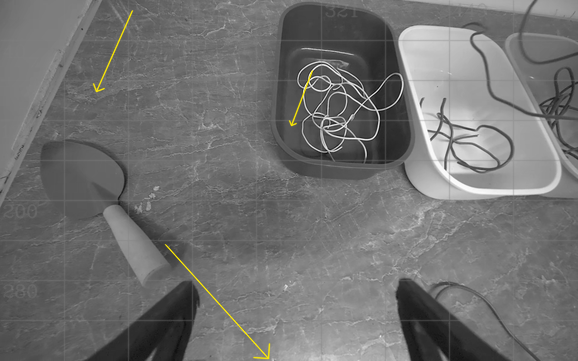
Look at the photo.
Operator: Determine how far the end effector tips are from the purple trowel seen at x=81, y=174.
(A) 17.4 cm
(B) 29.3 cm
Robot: (B)
